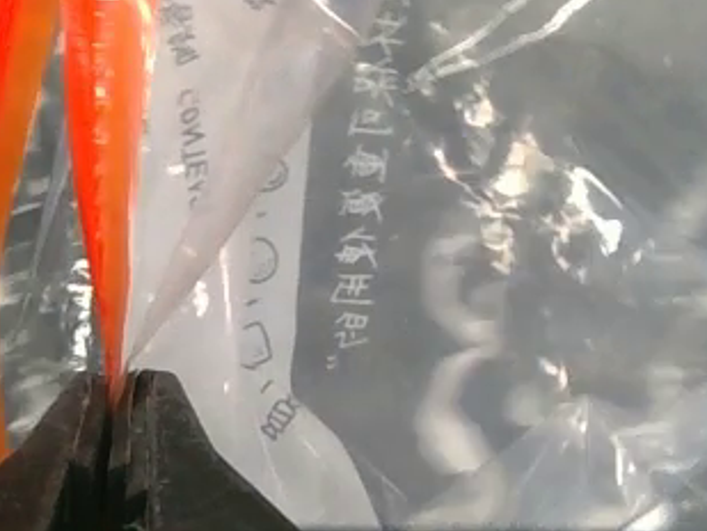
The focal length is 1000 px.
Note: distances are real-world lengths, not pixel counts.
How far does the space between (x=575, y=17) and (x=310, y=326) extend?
0.099 m

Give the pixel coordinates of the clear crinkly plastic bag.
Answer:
(618, 175)

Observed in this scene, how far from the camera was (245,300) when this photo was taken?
259mm

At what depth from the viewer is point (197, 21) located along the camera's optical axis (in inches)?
9.56

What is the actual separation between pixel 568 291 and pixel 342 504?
8.1 cm

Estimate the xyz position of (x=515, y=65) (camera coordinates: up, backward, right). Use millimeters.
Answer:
(48, -252, 38)

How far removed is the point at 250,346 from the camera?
0.261 m

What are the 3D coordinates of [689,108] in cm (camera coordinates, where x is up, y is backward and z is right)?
(3.8, -25.8, 7.9)

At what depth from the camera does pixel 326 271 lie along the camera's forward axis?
0.847 ft

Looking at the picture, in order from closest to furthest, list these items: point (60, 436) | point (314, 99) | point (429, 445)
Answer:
point (60, 436), point (314, 99), point (429, 445)

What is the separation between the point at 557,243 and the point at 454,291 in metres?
0.028

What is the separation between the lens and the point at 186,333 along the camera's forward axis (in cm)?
26.0

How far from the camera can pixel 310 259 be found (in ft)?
0.844

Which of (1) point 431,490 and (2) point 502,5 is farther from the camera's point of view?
(1) point 431,490

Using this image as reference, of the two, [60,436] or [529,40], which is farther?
[529,40]

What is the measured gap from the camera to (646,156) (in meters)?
0.261

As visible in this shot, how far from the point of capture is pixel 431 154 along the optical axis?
0.254m
